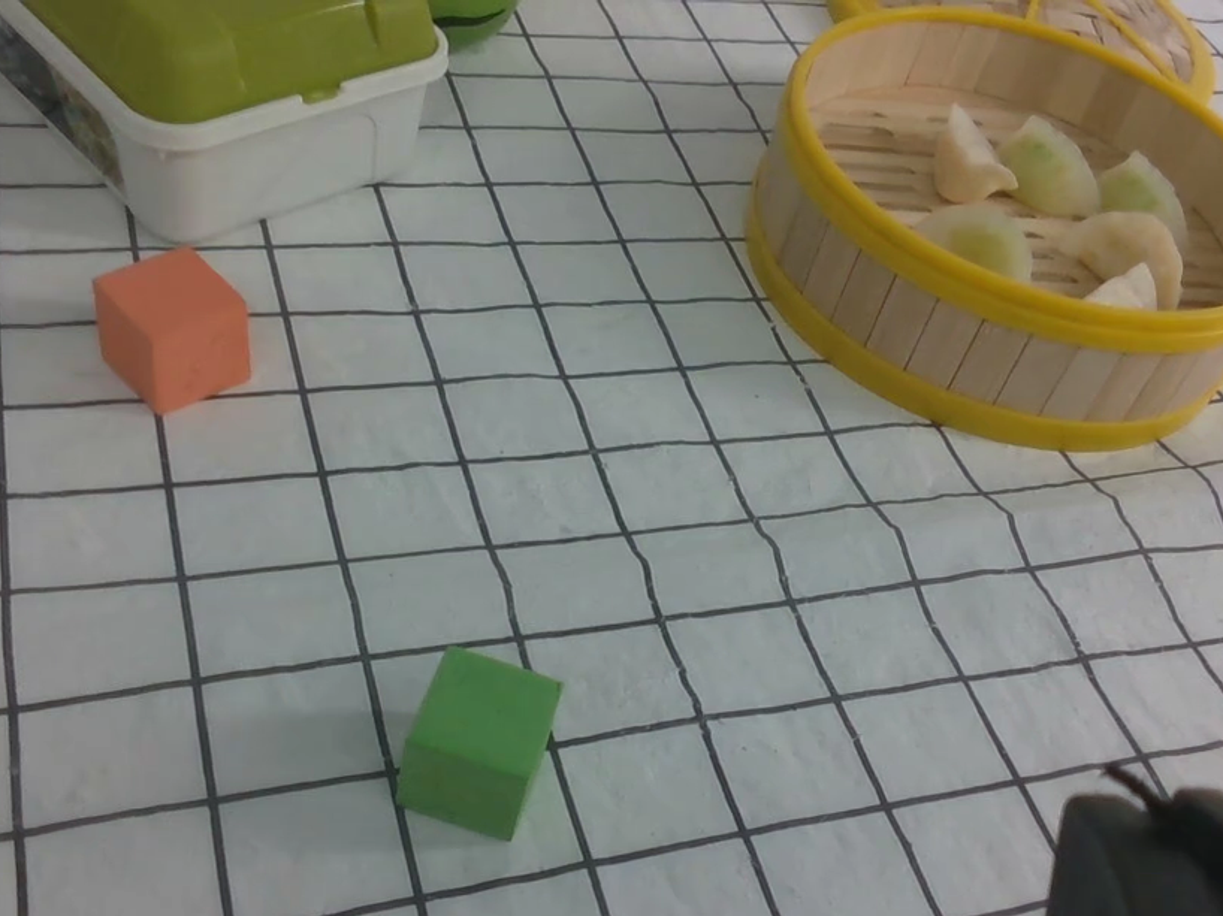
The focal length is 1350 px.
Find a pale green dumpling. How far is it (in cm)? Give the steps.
Location: (1041, 154)
Edges: (1010, 136), (1088, 214)
Size in the image = √((1088 − 1010)² + (214 − 136)²) = 110 px
Actual size ≈ 5.0 cm
Depth = focal length × actual size ÷ size in the image = 1350 × 5.0 ÷ 110 = 61.4 cm
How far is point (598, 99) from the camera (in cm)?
65.8
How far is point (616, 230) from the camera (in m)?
0.590
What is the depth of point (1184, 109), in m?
0.609
